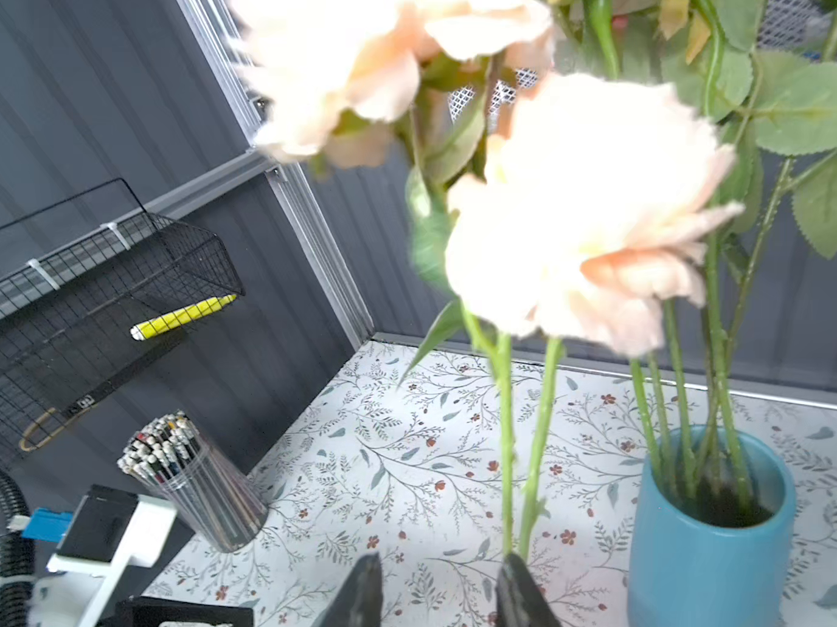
Query: Is the gripper currently to the right of the stem @ 691,483, so that it must move left? Return a boolean.
Result: false
Query: By how much, and which way, is the teal opaque vase off to the side of the gripper, in meters?
Result: right 0.142
Query: What up/down adjustment of the end effector, in its own frame, centers it on the peach rose @ 581,228, in meters?
Result: up 0.071
Query: Advance the TCP 0.21 meters along its approach direction: would it remain short of the stem @ 691,483? Return a boolean.
Result: false
